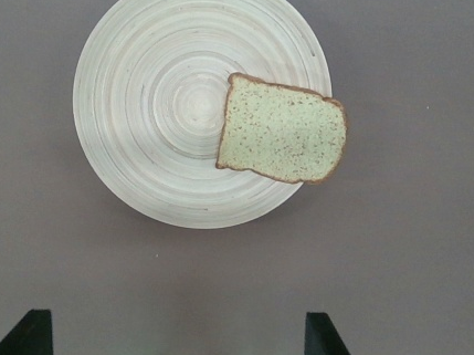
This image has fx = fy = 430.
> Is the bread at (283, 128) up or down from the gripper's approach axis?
up
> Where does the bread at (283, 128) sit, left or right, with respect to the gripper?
right
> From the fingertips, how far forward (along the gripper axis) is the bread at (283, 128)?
33.0 cm
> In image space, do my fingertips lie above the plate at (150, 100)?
no
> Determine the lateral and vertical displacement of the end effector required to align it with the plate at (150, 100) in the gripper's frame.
5.9 cm left and 10.1 cm up
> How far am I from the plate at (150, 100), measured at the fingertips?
38.2 cm
